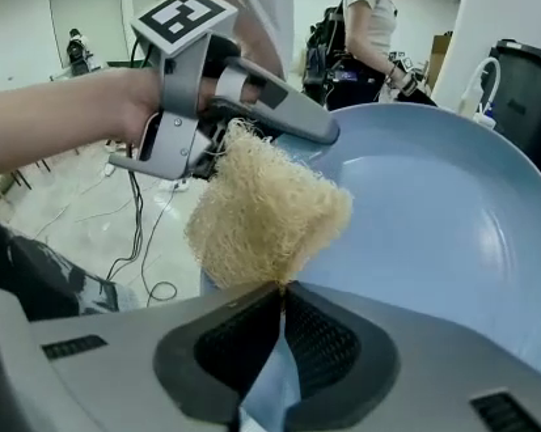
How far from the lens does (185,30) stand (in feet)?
0.306

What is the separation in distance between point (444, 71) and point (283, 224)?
1604mm

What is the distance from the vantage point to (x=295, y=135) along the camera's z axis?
150mm

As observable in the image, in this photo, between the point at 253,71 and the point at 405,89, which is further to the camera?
the point at 405,89

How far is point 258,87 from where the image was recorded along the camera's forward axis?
0.129m

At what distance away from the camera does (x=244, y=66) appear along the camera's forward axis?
0.385 ft

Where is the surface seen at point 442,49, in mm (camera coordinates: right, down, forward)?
(1791, -1687, 1172)

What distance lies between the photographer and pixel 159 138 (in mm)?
123

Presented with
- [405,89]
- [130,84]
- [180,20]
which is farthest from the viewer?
[405,89]

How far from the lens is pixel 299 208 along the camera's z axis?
0.100 meters

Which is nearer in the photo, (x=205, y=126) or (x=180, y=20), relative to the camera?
(x=180, y=20)

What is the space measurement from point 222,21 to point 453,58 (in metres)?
1.577

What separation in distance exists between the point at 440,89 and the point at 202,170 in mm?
1574

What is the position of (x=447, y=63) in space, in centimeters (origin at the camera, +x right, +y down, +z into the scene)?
(114.8, -95.3, 75.7)

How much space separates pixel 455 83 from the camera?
78.5 centimetres

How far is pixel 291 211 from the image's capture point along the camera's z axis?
3.95 inches

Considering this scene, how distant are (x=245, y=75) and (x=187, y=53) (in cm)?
4.3

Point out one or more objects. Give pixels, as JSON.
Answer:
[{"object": "sponge", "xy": [263, 208]}, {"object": "plate", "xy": [470, 233]}]
